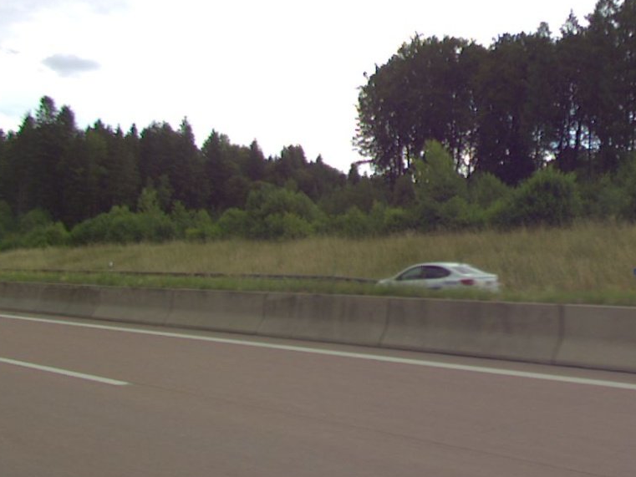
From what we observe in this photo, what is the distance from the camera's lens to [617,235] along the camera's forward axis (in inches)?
1567

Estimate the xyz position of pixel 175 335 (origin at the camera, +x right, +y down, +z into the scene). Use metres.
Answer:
(-2.84, 1.94, 17.84)

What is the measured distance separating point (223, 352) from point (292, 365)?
7.62 feet

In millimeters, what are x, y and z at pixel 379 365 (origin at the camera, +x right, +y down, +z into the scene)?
(883, 1751, 11817)

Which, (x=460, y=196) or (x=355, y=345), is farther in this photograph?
(x=460, y=196)

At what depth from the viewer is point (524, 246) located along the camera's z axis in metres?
43.0

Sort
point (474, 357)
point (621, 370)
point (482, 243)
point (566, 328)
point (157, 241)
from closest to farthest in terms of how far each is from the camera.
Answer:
point (621, 370) < point (566, 328) < point (474, 357) < point (482, 243) < point (157, 241)

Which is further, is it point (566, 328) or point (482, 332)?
point (482, 332)

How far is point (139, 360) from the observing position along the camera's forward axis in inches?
525

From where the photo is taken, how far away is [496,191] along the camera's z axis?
235 ft

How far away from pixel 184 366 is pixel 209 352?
1.77 metres

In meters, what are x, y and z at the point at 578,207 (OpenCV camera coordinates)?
(15.04, -1.74, 46.50)

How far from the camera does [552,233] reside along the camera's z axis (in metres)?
45.6

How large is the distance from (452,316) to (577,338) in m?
2.35

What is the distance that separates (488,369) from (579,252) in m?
30.4

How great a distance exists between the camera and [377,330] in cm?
1390

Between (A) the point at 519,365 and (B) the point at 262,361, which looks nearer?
(A) the point at 519,365

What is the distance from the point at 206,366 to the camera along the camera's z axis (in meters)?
12.3

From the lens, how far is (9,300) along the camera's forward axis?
86.7 ft

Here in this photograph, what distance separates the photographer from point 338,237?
6483 cm

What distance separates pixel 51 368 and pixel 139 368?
1.28m

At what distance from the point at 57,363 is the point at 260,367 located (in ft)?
10.2

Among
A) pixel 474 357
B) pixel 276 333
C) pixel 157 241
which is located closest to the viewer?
pixel 474 357
